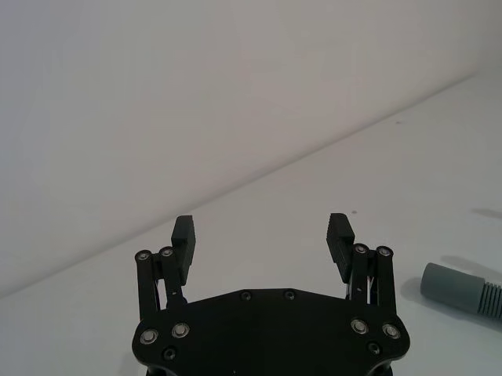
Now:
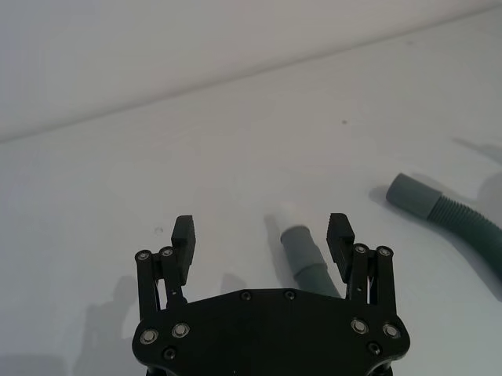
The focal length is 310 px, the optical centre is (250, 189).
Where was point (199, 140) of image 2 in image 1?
[203, 244]
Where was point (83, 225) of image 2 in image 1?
[86, 362]
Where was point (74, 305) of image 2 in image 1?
out of view
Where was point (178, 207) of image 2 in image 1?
hidden
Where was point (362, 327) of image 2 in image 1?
on the gripper
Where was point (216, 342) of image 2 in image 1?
on the gripper
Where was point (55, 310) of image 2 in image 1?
out of view
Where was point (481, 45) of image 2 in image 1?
[460, 99]
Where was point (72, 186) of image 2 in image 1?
[76, 316]
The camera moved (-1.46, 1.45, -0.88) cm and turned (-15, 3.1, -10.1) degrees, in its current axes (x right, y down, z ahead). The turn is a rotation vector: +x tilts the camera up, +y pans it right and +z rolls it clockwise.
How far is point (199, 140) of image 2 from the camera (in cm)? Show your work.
Match in image 1: (203, 244)
Lens distortion: small
Corrected for the turn = (203, 244) rotated by (15, -3.1, 10.1) degrees = (184, 152)
Shift in x = 184 − 199 = -15 px
Pixels from centre = 184 − 250 = -66 px
Depth = (focal length × move right − pixels from centre × move ahead) / shift = (310 × (-1.46) − (-66) × (-0.88)) / (-15) = (-452.6 − 58.08) / (-15) = -510.68 / (-15) = 34.0 cm
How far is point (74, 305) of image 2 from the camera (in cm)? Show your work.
Match in image 1: out of view, so can't triangulate
Depth ≈ 21.5 cm
